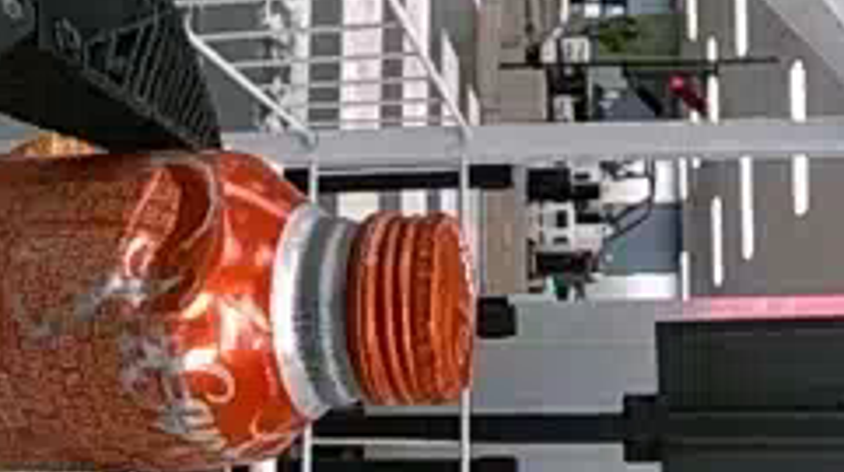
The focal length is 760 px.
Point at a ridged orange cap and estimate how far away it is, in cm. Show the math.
Pixel: (411, 298)
Opposite edges: (411, 218), (411, 403)
Size in pixels = 403 − 218 = 185 px
Actual size ≈ 3.4 cm
Depth = focal length × actual size / size in pixels = 760 × 3.4 / 185 = 14.0 cm
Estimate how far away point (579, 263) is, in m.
8.008
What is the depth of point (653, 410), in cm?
119.3
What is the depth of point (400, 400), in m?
0.141
